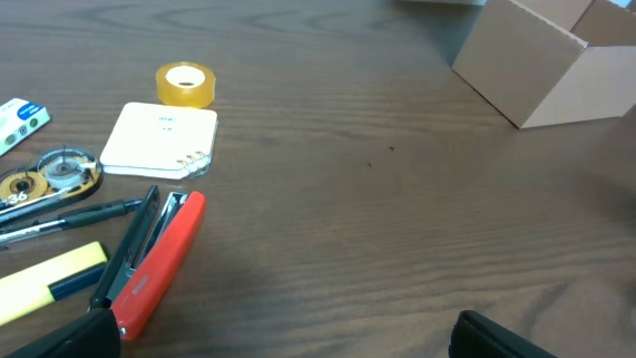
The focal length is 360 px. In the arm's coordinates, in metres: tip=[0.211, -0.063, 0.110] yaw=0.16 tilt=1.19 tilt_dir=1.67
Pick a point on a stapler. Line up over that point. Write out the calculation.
Stapler: pixel (152, 268)
Where the gripper would land: below the picture
Offset right in the picture ≈ -0.058 m
Offset up in the picture ≈ 0.071 m
Picture right, in the arm's axes = (cos(yaw), sin(yaw)) = (cos(0.16), sin(0.16)) = (0.987, 0.159)
Picture up, in the arm's axes = (-sin(yaw), cos(yaw)) = (-0.159, 0.987)
Move = offset right × picture right + offset up × picture up = -0.058 × (0.987, 0.159) + 0.071 × (-0.159, 0.987) = (-0.069, 0.061) m
Goal = tip + move = (0.211, -0.063) + (-0.069, 0.061) = (0.142, -0.002) m
Distance to move = √((-0.069)² + 0.061²) = 0.092 m
Lined up to begin with (within 0.02 m)? 0.092 ≥ 0.02, so no
